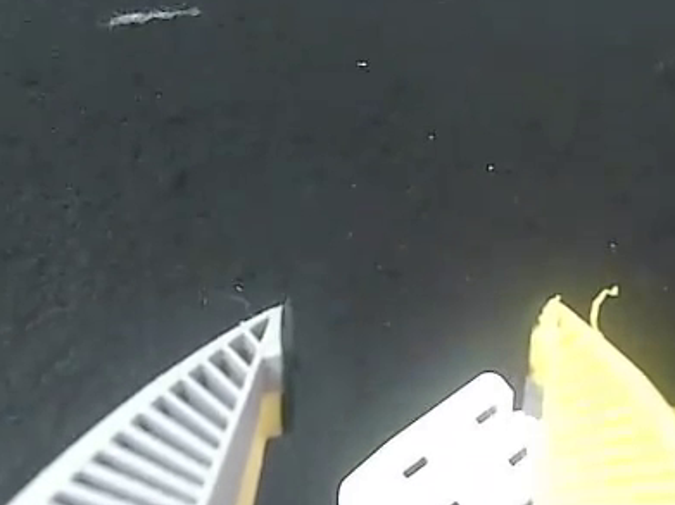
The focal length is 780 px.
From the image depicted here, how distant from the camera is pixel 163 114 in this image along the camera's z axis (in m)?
0.266

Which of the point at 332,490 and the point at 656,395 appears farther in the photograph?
the point at 332,490

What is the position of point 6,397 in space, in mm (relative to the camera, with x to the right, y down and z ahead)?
(-87, 38, 213)

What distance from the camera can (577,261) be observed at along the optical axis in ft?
0.788

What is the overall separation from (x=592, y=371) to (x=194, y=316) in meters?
0.144

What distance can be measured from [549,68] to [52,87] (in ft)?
0.580

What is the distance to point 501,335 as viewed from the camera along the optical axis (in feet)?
0.744

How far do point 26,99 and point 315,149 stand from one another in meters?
0.099

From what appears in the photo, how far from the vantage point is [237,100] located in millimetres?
271

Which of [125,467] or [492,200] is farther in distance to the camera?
[492,200]

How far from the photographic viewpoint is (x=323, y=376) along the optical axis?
21.9 cm

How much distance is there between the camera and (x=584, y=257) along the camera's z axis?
241mm

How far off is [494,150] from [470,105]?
21 mm

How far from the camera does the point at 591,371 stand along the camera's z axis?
10.4 centimetres

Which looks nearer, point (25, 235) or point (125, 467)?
point (125, 467)

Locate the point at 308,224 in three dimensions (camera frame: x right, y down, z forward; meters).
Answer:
(-0.009, -0.009, 0.245)

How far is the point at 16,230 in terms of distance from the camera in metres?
0.239
